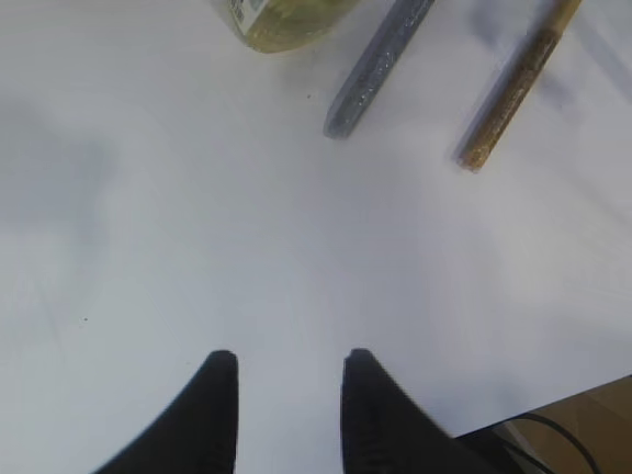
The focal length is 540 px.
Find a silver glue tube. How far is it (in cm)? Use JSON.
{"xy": [377, 66], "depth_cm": 31.1}
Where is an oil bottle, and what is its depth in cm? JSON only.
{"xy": [282, 20], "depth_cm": 25.7}
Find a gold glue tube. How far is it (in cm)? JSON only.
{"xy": [518, 78], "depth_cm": 33.6}
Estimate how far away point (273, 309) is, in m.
0.313
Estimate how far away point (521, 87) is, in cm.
33.5
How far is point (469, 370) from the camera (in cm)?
34.9
